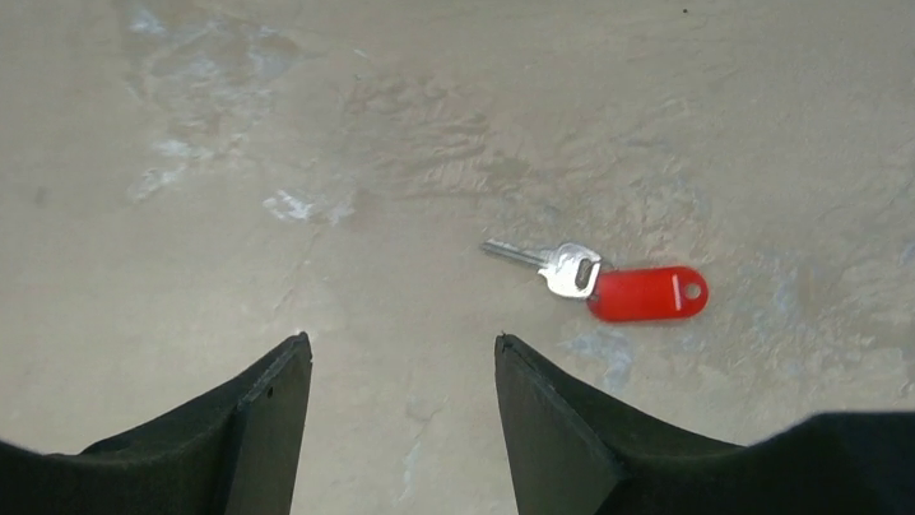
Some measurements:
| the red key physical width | 21mm |
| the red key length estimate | 46mm |
